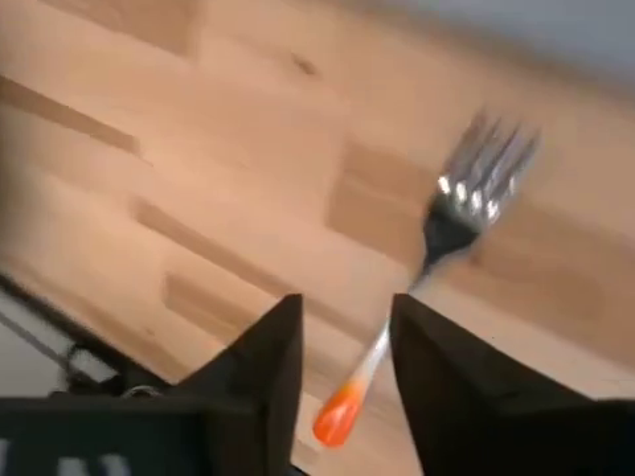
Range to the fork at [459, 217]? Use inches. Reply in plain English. Approximately 6.1 inches.
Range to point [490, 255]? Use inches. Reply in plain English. Approximately 6.1 inches.
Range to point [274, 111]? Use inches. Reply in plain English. Approximately 6.7 inches.
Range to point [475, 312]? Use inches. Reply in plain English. Approximately 6.5 inches.
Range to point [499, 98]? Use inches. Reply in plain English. Approximately 5.4 inches.
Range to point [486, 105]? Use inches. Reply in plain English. Approximately 5.5 inches.
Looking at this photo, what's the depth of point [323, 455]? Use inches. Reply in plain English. I'd estimate 8.9 inches.
